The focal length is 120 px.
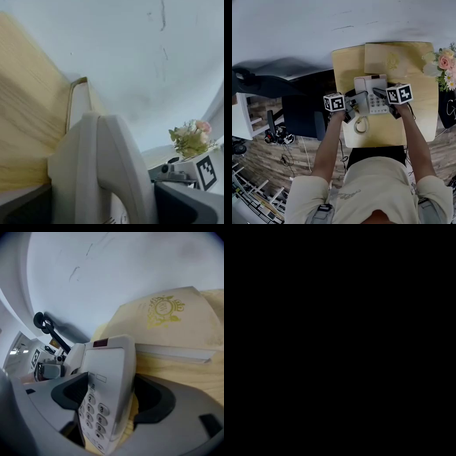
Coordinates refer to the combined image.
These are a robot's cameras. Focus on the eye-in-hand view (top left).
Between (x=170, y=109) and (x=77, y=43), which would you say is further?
(x=170, y=109)

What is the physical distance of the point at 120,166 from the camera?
0.210ft

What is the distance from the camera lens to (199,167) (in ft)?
0.518

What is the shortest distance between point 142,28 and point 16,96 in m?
0.264

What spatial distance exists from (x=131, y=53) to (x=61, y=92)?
0.184 metres

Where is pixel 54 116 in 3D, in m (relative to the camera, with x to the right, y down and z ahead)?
(-0.084, 0.006, 0.163)

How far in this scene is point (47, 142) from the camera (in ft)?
0.416

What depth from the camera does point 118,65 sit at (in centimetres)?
28.9

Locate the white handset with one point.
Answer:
(93,163)

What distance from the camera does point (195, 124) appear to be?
14.72 inches

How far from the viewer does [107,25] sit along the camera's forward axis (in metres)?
0.210

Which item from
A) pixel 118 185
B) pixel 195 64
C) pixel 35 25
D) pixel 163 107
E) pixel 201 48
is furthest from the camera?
pixel 163 107

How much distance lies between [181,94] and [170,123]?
0.254 m

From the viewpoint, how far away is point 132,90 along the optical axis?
0.371m

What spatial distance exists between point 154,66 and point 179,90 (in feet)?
0.626

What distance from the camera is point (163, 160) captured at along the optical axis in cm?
40.0

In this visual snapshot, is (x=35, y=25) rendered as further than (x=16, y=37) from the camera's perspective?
Yes

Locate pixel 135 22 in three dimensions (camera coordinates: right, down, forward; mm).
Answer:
(49, -186, 218)
